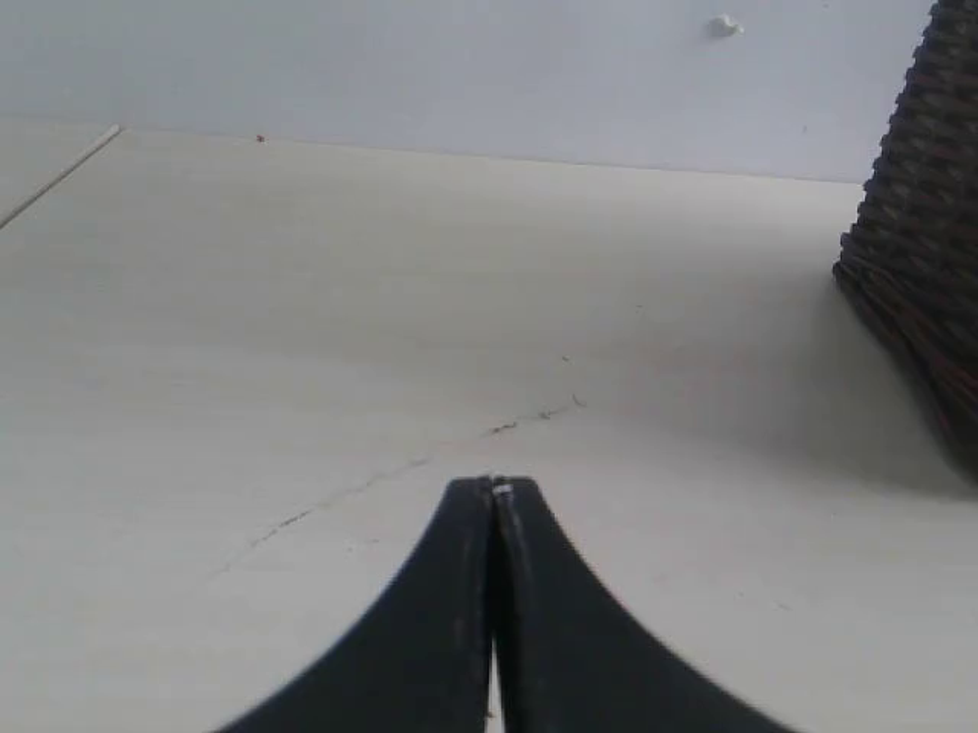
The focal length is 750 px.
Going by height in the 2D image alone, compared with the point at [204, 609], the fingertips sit higher.
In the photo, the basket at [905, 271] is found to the right of the gripper.
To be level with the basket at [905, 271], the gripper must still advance 32.6 centimetres.
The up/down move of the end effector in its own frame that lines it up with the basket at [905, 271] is 5.0 centimetres down.
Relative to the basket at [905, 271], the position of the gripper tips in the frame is lower.
